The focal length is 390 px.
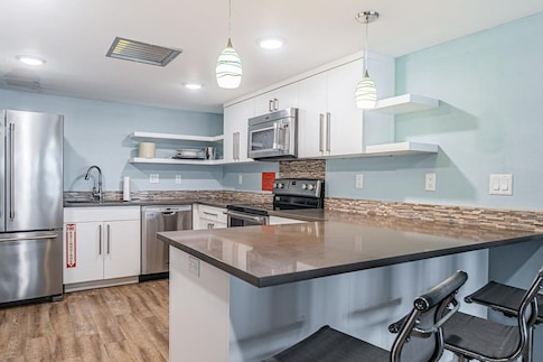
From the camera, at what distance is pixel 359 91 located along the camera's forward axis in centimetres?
219

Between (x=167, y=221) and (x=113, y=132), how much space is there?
1.31m

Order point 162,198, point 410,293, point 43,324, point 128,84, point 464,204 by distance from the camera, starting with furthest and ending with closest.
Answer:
1. point 162,198
2. point 128,84
3. point 43,324
4. point 464,204
5. point 410,293

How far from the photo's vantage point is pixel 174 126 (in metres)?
5.15

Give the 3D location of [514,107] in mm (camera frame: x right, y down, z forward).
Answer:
(1393, -424, 2263)

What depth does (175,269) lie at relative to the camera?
5.90ft

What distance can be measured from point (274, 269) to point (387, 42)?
2039 mm

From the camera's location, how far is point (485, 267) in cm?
236

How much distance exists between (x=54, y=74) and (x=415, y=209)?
10.7 feet

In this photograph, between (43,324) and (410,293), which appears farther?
(43,324)

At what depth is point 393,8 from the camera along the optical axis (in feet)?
6.97

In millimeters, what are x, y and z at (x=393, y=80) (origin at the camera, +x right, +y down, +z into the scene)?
(916, -757, 2946)

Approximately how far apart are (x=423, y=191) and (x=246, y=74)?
69.5 inches

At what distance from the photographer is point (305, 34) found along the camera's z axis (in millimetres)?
2473

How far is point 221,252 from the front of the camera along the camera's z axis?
4.46 feet

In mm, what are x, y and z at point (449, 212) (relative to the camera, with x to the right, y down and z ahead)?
(1153, 204, 2539)

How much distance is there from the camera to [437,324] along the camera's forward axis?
102 centimetres

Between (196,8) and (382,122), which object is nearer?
(196,8)

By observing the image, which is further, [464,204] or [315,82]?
[315,82]

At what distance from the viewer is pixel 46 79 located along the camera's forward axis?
11.8 feet

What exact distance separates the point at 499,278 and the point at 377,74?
156 centimetres

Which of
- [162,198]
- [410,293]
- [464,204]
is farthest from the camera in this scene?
[162,198]

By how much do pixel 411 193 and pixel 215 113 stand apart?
343 cm
